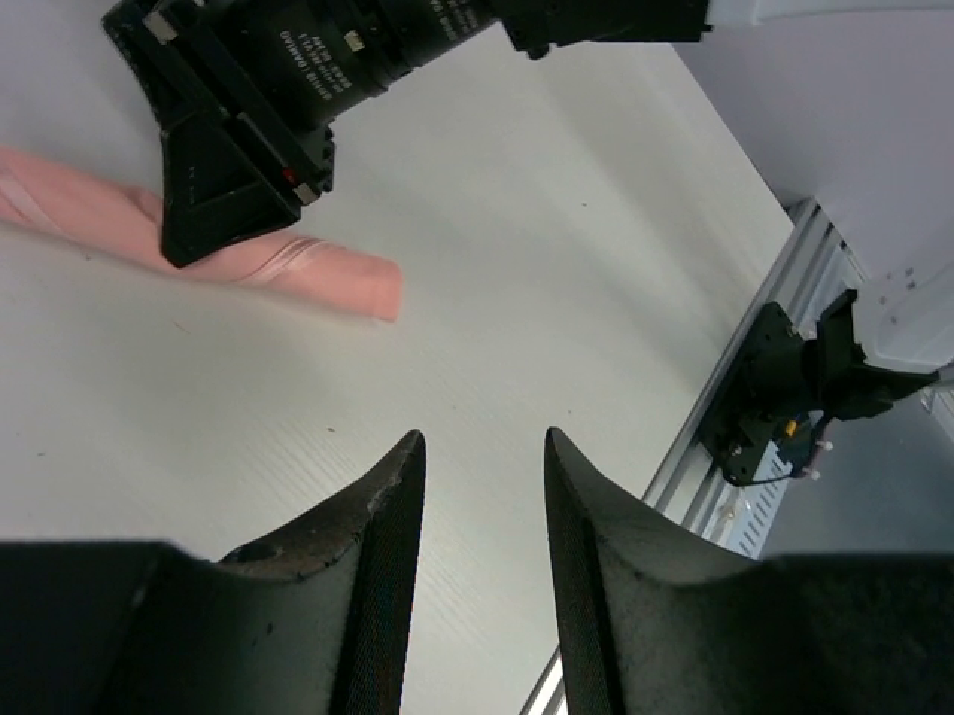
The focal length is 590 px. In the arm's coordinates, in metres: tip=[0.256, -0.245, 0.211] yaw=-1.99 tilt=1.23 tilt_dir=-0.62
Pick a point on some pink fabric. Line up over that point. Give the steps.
Pink fabric: pixel (48, 197)
Where the gripper would land: (295, 489)
Error right in the image ≈ -0.131 m
Error up in the image ≈ 0.127 m
Image right, in the arm's axes = (cos(yaw), sin(yaw)) = (cos(-1.99), sin(-1.99)) = (-0.407, -0.913)
Image up, in the arm's axes = (-sin(yaw), cos(yaw)) = (0.913, -0.407)
Move = error right × image right + error up × image up = -0.131 × (-0.407, -0.913) + 0.127 × (0.913, -0.407) = (0.169, 0.068) m
Target = tip + move = (0.256, -0.245) + (0.169, 0.068) = (0.425, -0.177) m
Length of the move = √(0.169² + 0.068²) = 0.182 m
Already lined up (within 0.02 m)? 0.182 ≥ 0.02, so no
